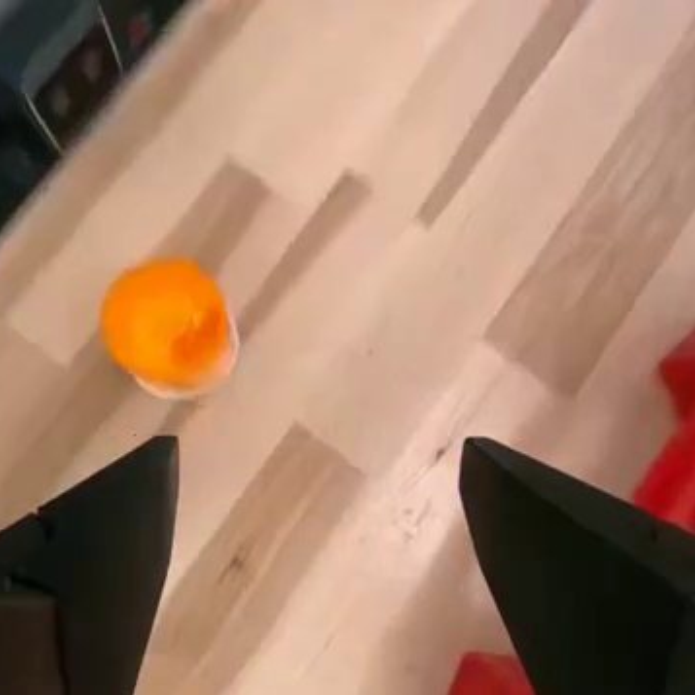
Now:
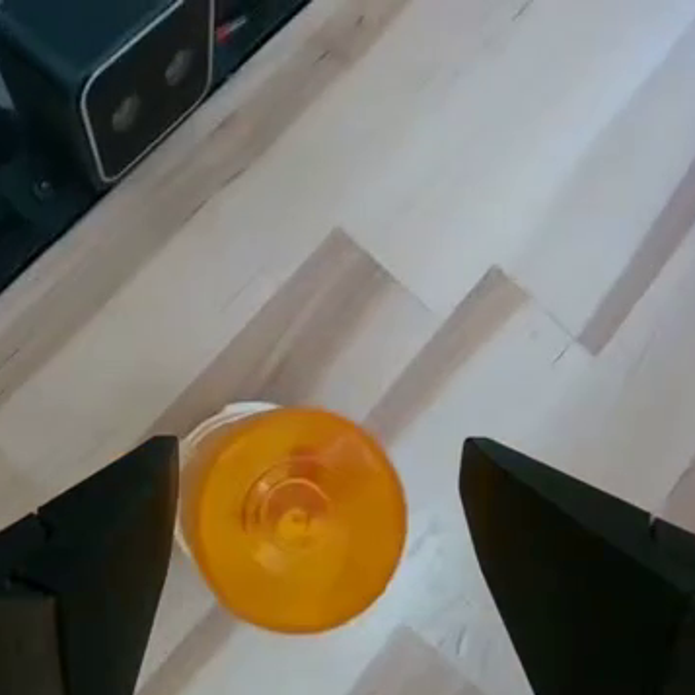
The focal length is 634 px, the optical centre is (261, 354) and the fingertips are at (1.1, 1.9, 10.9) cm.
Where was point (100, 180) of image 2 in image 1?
[54, 147]
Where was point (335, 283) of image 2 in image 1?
[230, 196]
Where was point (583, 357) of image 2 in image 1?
[419, 231]
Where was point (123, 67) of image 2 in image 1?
[50, 73]
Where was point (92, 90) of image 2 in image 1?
[35, 91]
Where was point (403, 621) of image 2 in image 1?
[293, 417]
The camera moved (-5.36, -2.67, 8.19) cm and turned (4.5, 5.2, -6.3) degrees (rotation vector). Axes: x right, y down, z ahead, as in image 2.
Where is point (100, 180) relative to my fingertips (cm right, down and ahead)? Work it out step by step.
Same point in image 1: (54, 147)
Lens distortion: small
With the camera's turn undone = (54, 147) rotated by (-4.5, -5.2, 6.3) degrees = (16, 170)
Shift in x = 16 - 100 = -84 px
Pixels from centre = 16 - 261 = -245 px
Depth = (focal length * move right - pixels from centre * move ahead) / shift = (634 * (-5.36) - (-245) * 8.19) / (-84) = (-3398.24 - (-2006.55)) / (-84) = -1391.69 / (-84) = 16.6 cm
Right of the camera = (x - centre x) * depth / focal length = (100 - 261) * 16.6 / 634 = -4.2 cm
Down from the camera = (y - centre y) * depth / focal length = (180 - 354) * 16.6 / 634 = -4.6 cm
Offset = (right, down, depth) - fingertips = (-4.2, -4.6, 16.6) - (1.1, 1.9, 10.9) = (-5.3, -6.5, 5.7) cm
Between the fingers? no
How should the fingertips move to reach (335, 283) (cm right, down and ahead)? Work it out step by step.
Same point in image 1: (230, 196)
Lens distortion: small
With the camera's turn undone = (230, 196) rotated by (-4.5, -5.2, 6.3) degrees = (188, 241)
Shift in x = 188 - 335 = -147 px
Pixels from centre = 188 - 261 = -73 px
Depth = (focal length * move right - pixels from centre * move ahead) / shift = (634 * (-5.36) - (-73) * 8.19) / (-147) = (-3398.24 - (-597.87)) / (-147) = -2800.37 / (-147) = 19.1 cm
Right of the camera = (x - centre x) * depth / focal length = (335 - 261) * 19.1 / 634 = 2.2 cm
Down from the camera = (y - centre y) * depth / focal length = (283 - 354) * 19.1 / 634 = -2.1 cm
Offset = (right, down, depth) - fingertips = (2.2, -2.1, 19.1) - (1.1, 1.9, 10.9) = (1.1, -4.0, 8.2) cm
Between the fingers? no
